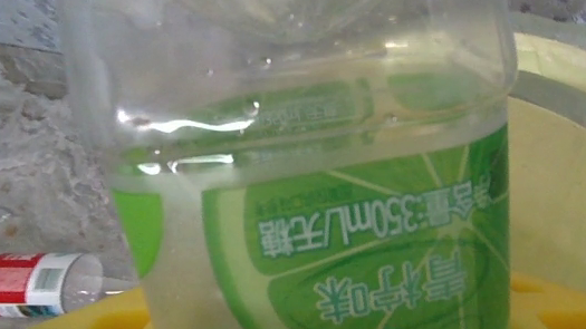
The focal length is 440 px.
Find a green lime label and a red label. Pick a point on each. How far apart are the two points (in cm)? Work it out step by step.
Green lime label: at (363, 272), depth ≈ 5.2 cm
Red label: at (10, 269), depth ≈ 43.1 cm
Gap in the image plane ≈ 36.3 cm
Depth gap = 43.1 - 5.2 = 37.9 cm
Straight-line distance = sqrt(gap in the image plane^2 + depth gap^2) = sqrt(36.3^2 + 37.9^2) = 52.5 cm
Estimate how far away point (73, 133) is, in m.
0.60
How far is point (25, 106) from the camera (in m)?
0.63
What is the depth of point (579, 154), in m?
0.29
